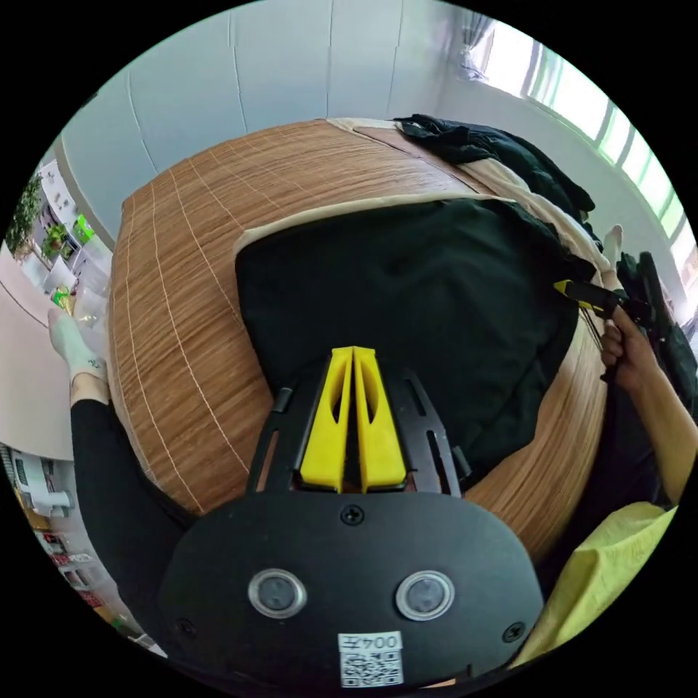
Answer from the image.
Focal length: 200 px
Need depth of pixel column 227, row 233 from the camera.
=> It's 25 cm away.
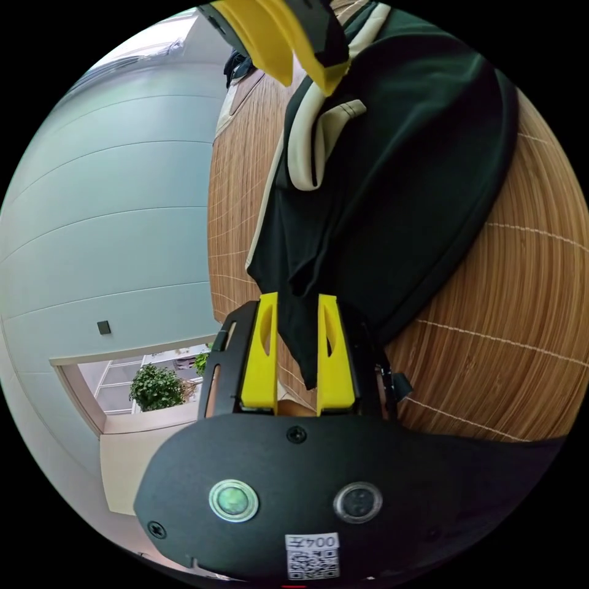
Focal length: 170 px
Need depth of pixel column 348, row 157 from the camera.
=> It's 15 cm away.
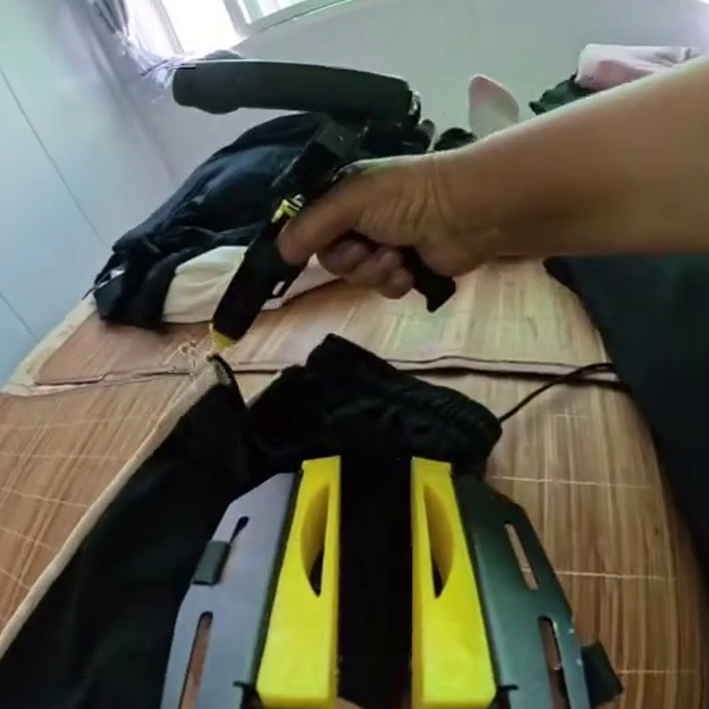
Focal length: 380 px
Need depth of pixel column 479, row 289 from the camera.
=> It's 58 cm away.
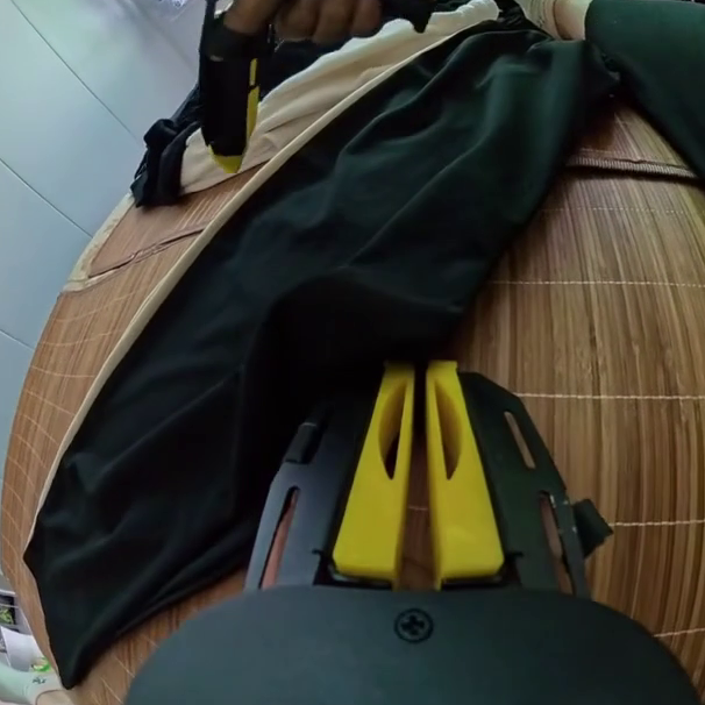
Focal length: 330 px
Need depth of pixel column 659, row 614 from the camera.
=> It's 9 cm away.
